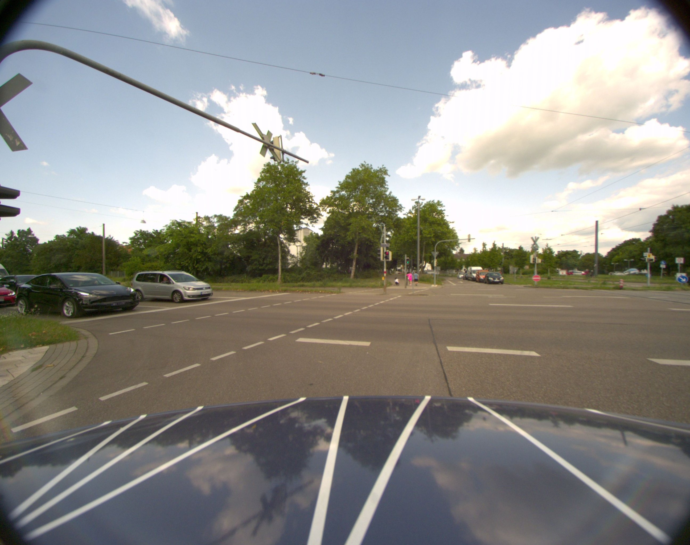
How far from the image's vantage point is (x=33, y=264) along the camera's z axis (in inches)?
2349

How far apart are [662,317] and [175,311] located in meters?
17.9

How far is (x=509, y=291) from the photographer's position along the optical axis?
19.7 metres

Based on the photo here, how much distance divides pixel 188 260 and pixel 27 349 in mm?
29132

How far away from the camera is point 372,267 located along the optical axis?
4206 cm

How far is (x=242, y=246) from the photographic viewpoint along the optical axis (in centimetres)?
3055

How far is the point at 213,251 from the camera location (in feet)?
106

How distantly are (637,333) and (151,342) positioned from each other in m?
12.0

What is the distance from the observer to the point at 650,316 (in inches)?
322

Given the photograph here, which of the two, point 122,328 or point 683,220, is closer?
point 122,328

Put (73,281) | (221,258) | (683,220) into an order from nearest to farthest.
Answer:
(73,281), (221,258), (683,220)

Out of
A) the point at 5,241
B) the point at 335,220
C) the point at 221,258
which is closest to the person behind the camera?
the point at 335,220

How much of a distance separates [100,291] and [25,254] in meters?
84.6

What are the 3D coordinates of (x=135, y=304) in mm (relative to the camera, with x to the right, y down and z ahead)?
(-8521, 1162, 9771)

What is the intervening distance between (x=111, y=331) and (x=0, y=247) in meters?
109

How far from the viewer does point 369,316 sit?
341 inches

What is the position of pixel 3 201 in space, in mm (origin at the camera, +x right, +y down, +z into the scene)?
(-4870, -1046, 3438)

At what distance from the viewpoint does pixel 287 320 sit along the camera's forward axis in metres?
8.37

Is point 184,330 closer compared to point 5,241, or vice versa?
point 184,330

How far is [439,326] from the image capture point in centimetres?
709

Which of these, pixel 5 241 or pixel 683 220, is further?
pixel 5 241

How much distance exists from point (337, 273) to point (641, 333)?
97.5 feet

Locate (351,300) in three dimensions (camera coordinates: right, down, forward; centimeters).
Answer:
(31, 138, 1346)
